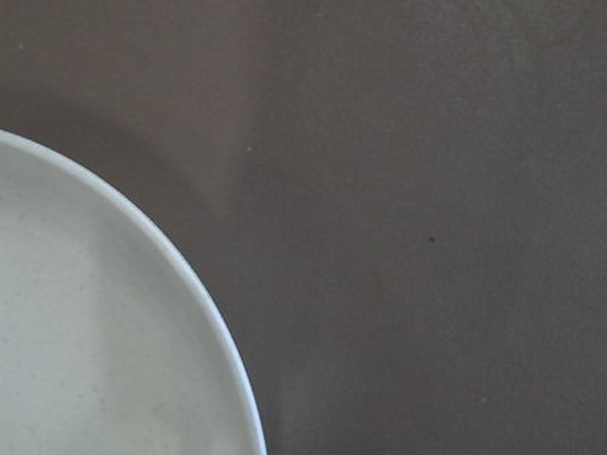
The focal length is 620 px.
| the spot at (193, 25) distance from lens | 0.175 meters |
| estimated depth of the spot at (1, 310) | 0.181 meters |
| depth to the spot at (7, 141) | 0.159 meters |
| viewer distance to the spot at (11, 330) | 0.181 meters |
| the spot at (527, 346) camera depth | 0.170 meters |
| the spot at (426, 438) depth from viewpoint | 0.173 meters |
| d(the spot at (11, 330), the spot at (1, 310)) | 0.007 meters |
